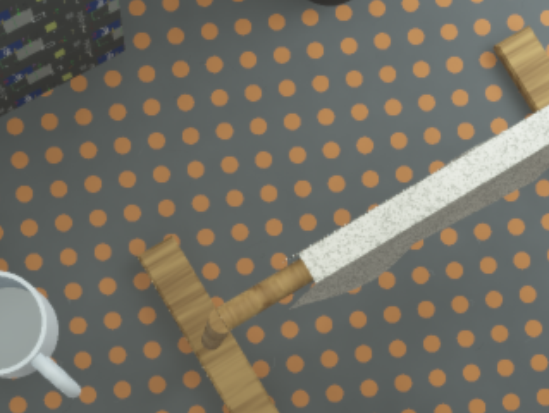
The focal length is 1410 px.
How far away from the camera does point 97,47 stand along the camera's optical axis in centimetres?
100.1

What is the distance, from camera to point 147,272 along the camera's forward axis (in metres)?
1.02

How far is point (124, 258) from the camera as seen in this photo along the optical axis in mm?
1030

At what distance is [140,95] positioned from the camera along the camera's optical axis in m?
1.05

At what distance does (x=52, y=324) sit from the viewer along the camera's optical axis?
3.185 feet

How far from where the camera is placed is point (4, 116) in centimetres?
103.9

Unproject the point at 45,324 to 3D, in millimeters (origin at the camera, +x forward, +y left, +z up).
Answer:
(925, 151, -78)

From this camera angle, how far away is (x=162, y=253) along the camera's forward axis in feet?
3.35

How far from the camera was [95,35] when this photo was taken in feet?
3.18

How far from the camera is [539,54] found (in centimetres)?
106.1
